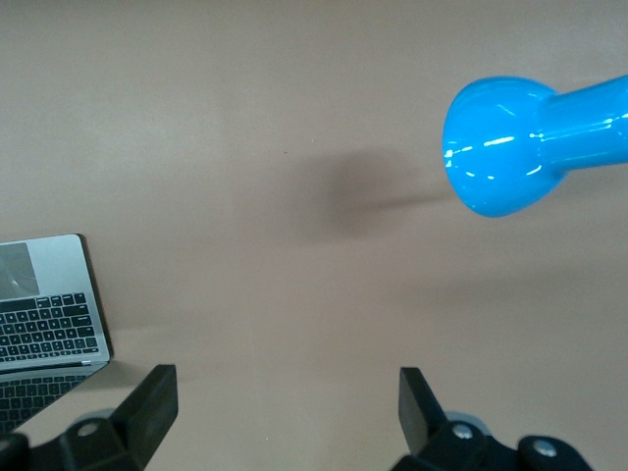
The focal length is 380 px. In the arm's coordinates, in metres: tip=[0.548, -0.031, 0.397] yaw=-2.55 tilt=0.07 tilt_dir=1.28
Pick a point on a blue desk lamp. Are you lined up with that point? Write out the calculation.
Blue desk lamp: at (515, 134)
Spot straight below the gripper: (321, 233)
Offset right in the image ≈ 0.151 m
Offset up in the image ≈ 0.113 m
Image right, in the arm's axes = (cos(yaw), sin(yaw)) = (cos(-2.55), sin(-2.55)) = (-0.830, -0.558)
Image up, in the arm's axes = (-sin(yaw), cos(yaw)) = (0.558, -0.830)
Move = offset right × image right + offset up × image up = 0.151 × (-0.830, -0.558) + 0.113 × (0.558, -0.830) = (-0.062, -0.178) m
New position = tip + move = (0.548, -0.031) + (-0.062, -0.178) = (0.486, -0.209) m
Length of the move = √((-0.062)² + (-0.178)²) = 0.188 m
Lined up (within 0.02 m)? 0.188 ≥ 0.02, so no
